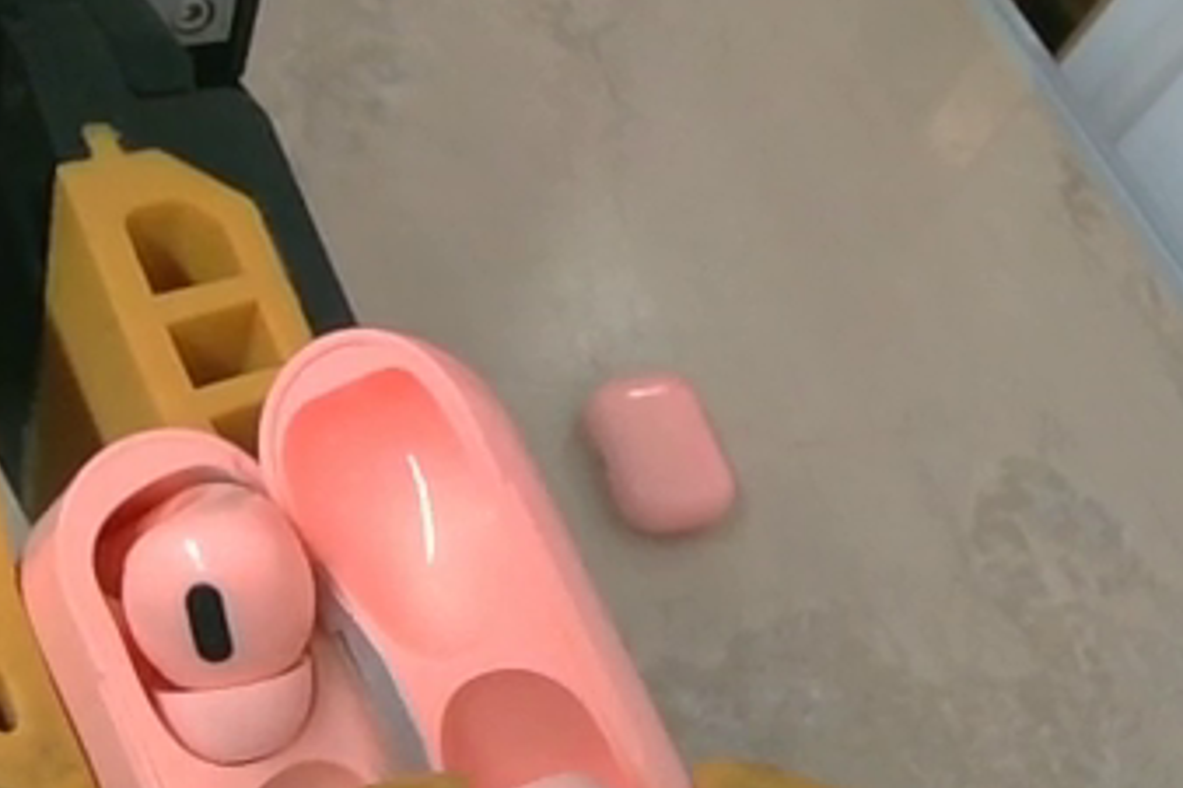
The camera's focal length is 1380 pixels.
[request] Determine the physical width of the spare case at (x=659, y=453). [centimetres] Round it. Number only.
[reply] 4
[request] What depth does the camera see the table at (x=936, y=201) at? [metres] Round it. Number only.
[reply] 0.65
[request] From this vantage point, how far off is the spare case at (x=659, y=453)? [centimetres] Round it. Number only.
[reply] 48
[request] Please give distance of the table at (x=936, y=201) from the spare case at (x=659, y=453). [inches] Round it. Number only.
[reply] 9
